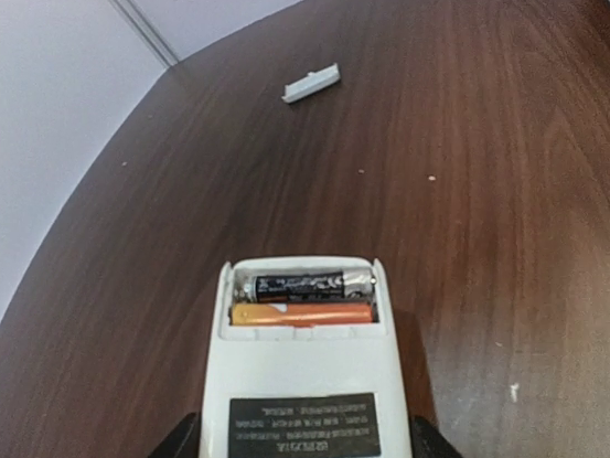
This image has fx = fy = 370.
**Seen from the camera, which is farther off, point x=552, y=405 or point x=408, y=0?**
point x=408, y=0

**Between point x=408, y=0 and point x=428, y=223, how far is it (cm)?**
29.8 cm

**distance point x=387, y=257 and point x=552, y=405
Use cm.**
9.2 cm

**how far between point x=53, y=204 and point x=98, y=49
Use cm.**
32.0 cm

**Which is at less depth: point x=428, y=223 or point x=348, y=397?**
point x=348, y=397

**Point x=98, y=49 farther than point x=387, y=257 by (cm)?**
42.9 cm

**Give the depth of point x=53, y=204 relative to the camera. Use cm.**
51.0 cm

